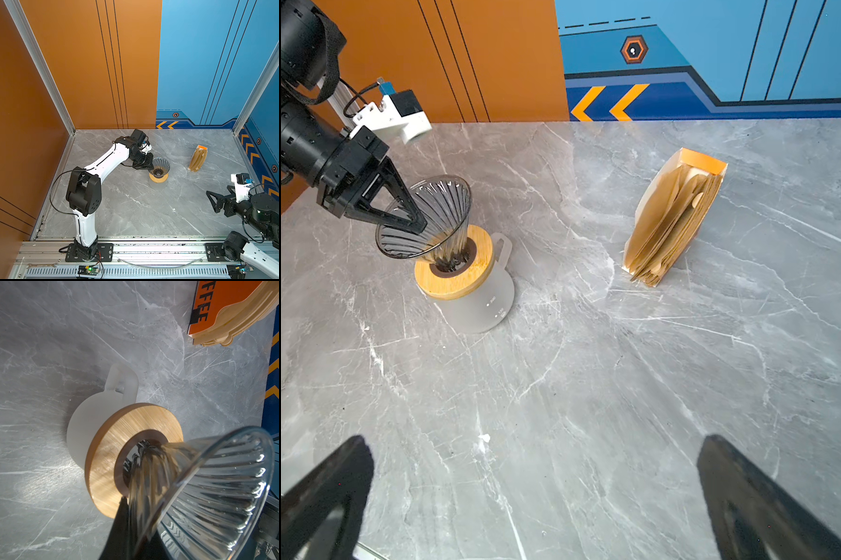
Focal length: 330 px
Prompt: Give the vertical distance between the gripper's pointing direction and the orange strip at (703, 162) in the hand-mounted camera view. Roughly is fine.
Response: 0.02 m up in the wrist view.

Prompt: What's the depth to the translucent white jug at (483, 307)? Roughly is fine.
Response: I'd say 0.40 m.

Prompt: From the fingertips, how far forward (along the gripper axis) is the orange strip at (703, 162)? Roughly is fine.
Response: That'd be 0.32 m.

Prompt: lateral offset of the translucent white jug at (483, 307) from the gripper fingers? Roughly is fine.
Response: About 0.07 m to the left, I think.

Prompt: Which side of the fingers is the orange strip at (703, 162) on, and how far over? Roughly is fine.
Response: Around 0.19 m to the right.

